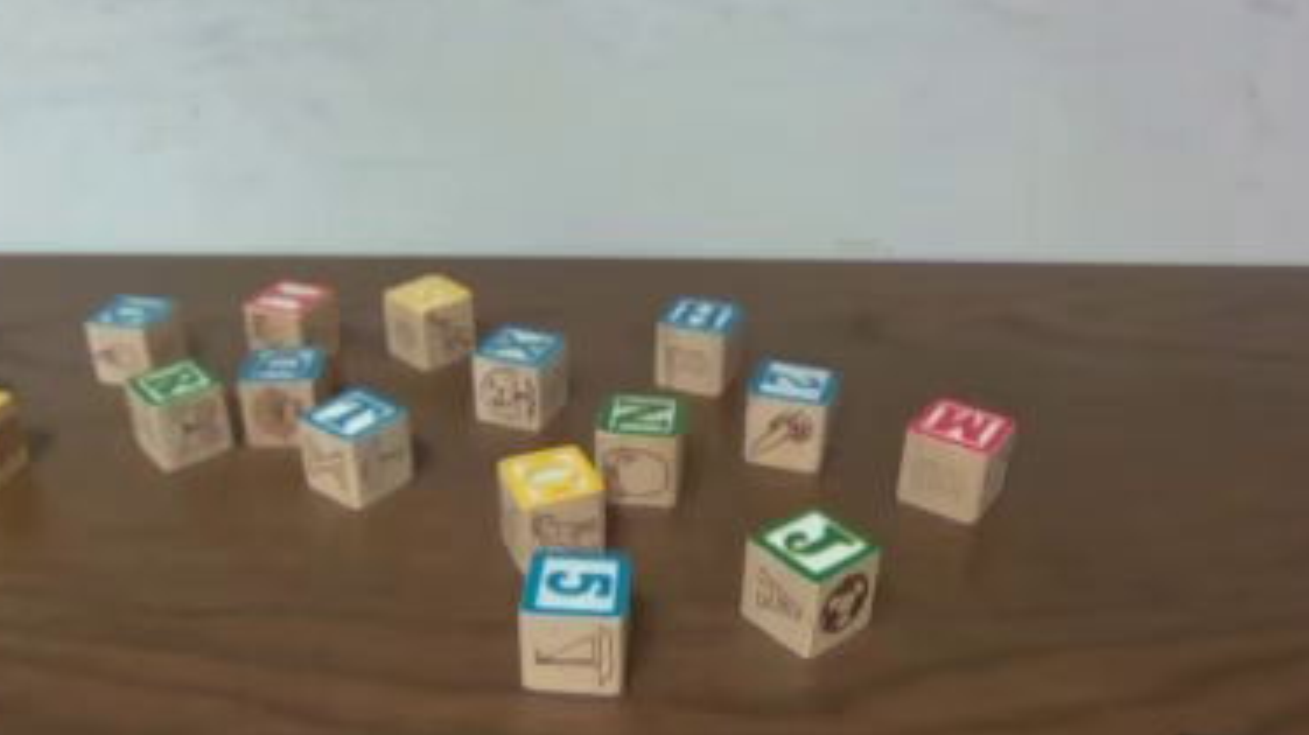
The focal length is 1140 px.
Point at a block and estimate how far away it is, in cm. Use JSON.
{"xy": [810, 565], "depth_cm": 34.1}
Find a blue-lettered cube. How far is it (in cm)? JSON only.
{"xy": [519, 365], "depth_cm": 45.3}
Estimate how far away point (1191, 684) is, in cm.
33.8
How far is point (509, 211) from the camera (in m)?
0.610
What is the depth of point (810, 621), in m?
0.343
